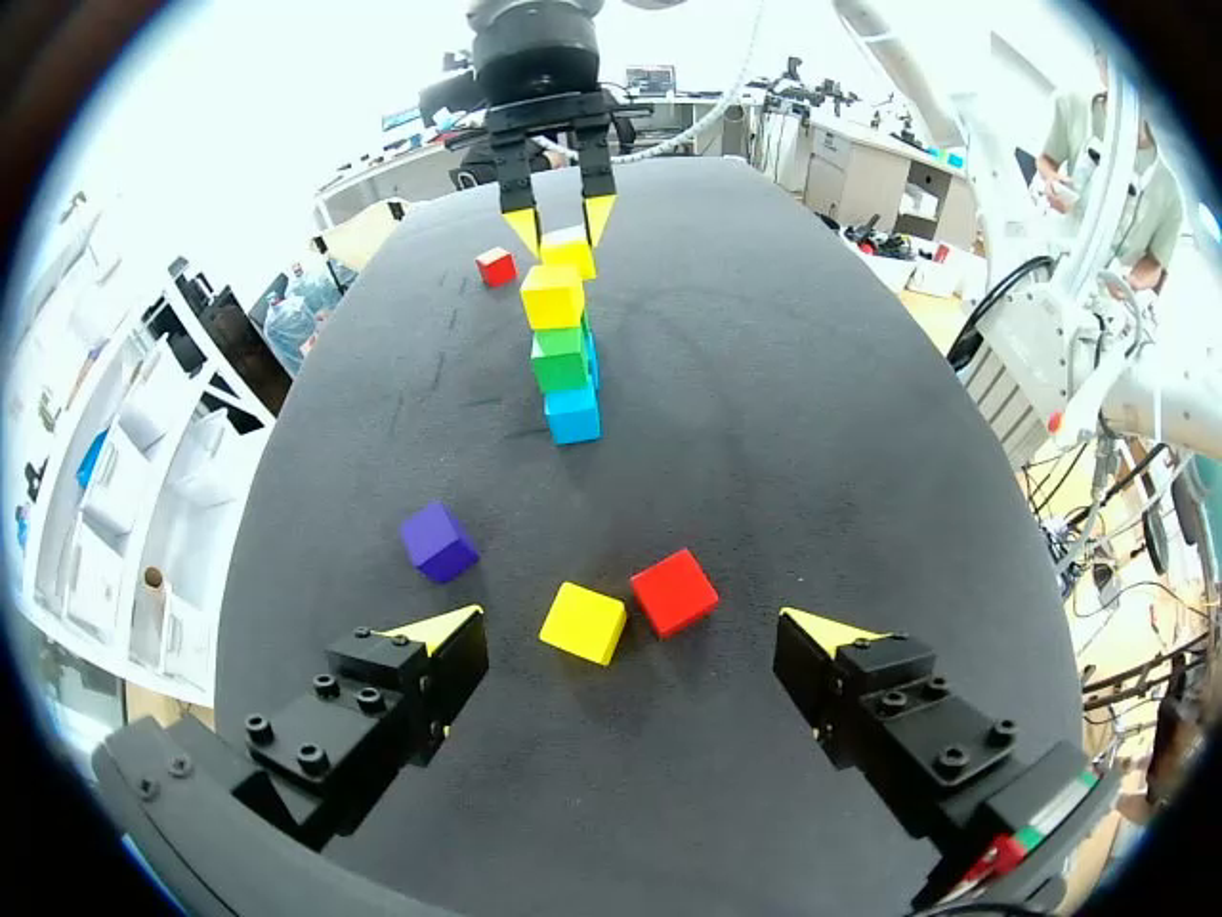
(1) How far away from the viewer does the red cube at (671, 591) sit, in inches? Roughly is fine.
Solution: 7 inches
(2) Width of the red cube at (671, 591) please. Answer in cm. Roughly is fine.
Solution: 3 centimetres
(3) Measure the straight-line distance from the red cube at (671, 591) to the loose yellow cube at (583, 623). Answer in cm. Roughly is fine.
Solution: 4 centimetres
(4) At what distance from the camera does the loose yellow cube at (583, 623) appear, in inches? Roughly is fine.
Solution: 7 inches
